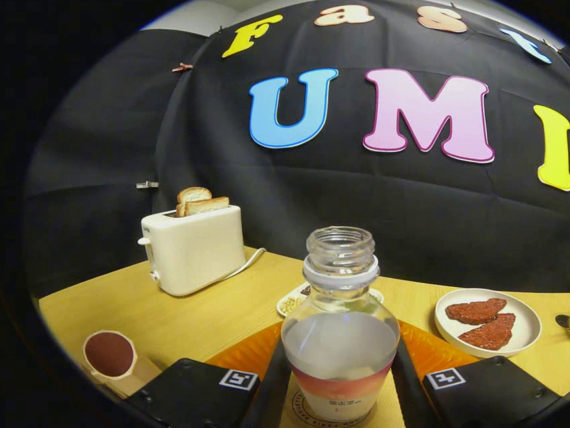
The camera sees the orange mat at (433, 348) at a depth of 7.1 centimetres.
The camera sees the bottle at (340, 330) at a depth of 8.1 centimetres.
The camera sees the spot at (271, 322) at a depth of 29.4 centimetres.
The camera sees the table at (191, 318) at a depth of 29.5 centimetres.
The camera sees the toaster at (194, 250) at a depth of 37.9 centimetres.
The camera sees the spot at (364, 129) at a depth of 49.3 centimetres.
